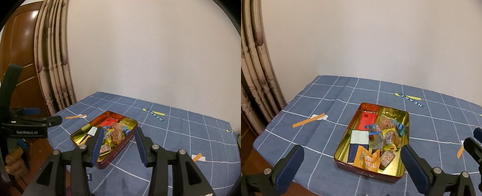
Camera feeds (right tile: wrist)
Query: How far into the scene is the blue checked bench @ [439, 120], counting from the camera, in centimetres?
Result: 42.4 centimetres
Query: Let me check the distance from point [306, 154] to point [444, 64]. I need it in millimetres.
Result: 750 millimetres
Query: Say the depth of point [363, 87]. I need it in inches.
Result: 23.9 inches
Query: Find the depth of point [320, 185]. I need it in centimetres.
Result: 22.4 centimetres
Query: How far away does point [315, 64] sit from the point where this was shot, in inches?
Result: 27.8 inches
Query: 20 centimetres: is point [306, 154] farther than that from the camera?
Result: Yes
